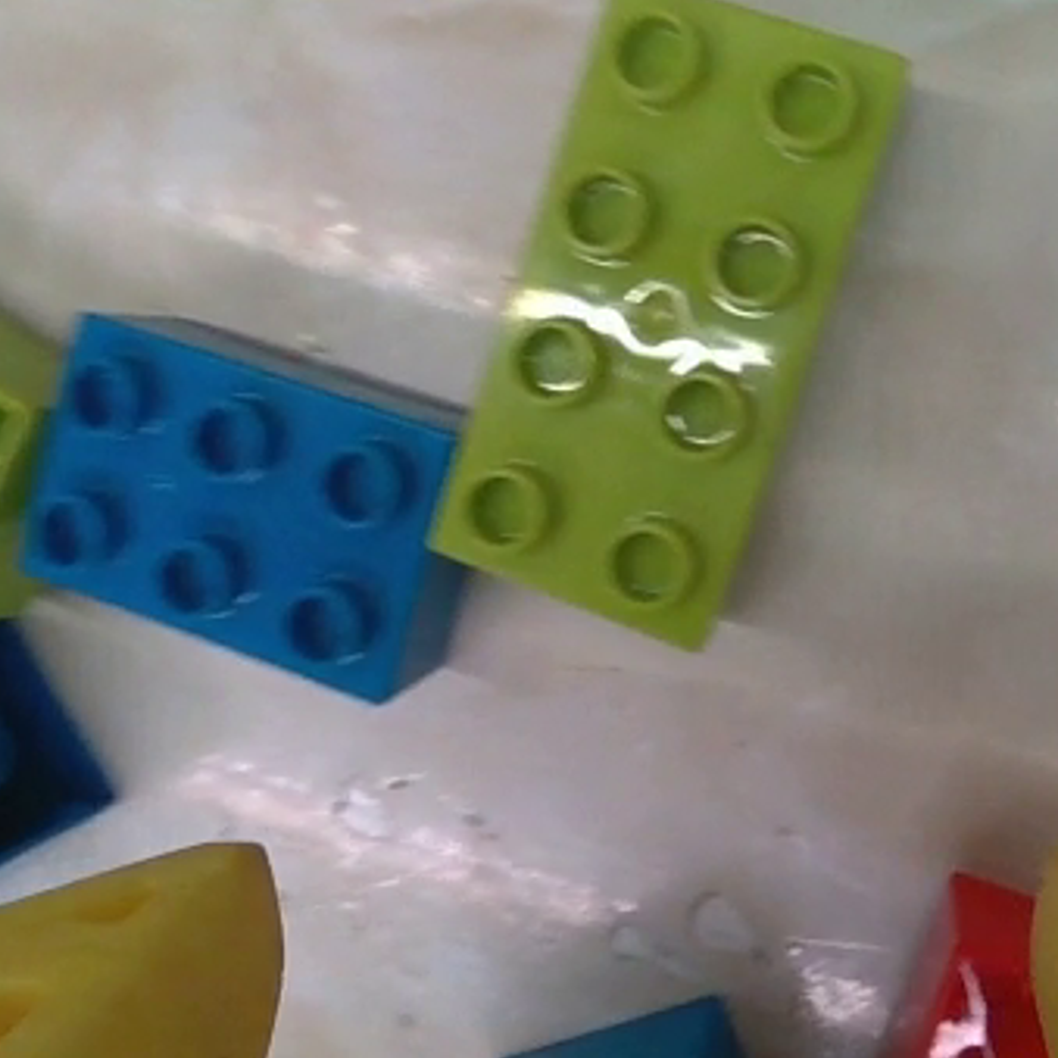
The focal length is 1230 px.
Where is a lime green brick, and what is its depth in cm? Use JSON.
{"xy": [728, 132], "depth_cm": 12.2}
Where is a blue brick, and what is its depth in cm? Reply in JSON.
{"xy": [235, 491], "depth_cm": 13.6}
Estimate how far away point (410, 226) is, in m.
0.150
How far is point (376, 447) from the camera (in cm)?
13.0
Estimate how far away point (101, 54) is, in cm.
15.8
